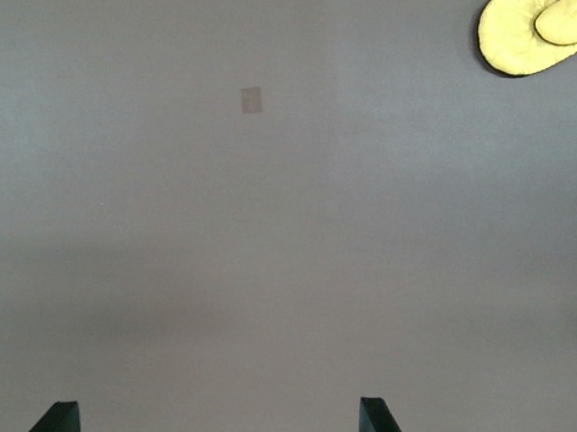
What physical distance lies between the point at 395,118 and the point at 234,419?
1.393ft

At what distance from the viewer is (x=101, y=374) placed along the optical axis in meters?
0.58

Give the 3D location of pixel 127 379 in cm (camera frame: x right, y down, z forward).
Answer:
(-20.8, 21.0, 58.5)

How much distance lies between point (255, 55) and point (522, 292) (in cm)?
43.4

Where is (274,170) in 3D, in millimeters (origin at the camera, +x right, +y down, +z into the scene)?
(-18, -54, 569)

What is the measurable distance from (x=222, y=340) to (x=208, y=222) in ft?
0.49

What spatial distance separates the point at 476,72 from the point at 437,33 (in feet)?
0.21

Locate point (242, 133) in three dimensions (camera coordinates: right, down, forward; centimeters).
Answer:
(-5.5, -9.9, 56.4)

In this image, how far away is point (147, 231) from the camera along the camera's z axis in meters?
0.57

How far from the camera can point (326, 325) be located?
589 millimetres

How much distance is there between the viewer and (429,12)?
0.56m

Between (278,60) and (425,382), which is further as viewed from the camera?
(425,382)

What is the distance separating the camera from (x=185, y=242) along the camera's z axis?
1.876 ft

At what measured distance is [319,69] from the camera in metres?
0.56

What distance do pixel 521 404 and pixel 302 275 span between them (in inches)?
12.78

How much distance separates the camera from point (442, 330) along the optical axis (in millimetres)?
597

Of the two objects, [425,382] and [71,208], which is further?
[425,382]

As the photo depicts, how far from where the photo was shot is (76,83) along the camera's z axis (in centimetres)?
55.1

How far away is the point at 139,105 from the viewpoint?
0.56 m

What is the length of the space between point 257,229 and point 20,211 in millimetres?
297
